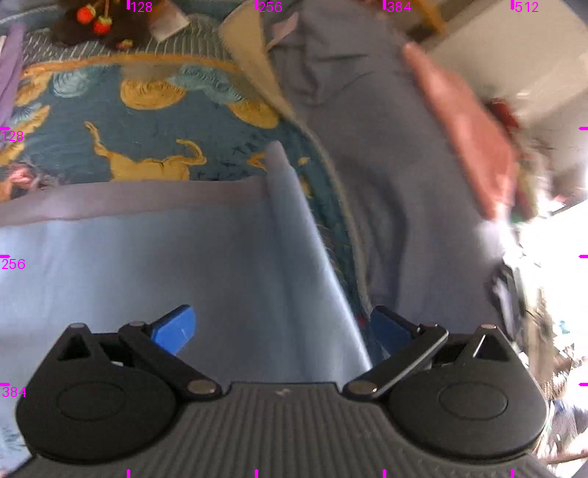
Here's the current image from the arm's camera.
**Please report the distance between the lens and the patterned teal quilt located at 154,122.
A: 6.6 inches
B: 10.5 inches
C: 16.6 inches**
B

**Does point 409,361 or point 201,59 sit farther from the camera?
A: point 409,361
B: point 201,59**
B

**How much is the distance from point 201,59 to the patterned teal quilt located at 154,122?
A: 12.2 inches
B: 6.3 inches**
B

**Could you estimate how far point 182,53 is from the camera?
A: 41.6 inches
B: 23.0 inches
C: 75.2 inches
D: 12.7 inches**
D

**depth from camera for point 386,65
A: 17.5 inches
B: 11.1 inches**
B

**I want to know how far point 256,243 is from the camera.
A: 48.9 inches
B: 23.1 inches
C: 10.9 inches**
C

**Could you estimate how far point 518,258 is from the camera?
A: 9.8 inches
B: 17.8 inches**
A

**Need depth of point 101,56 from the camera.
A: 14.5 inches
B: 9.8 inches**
B

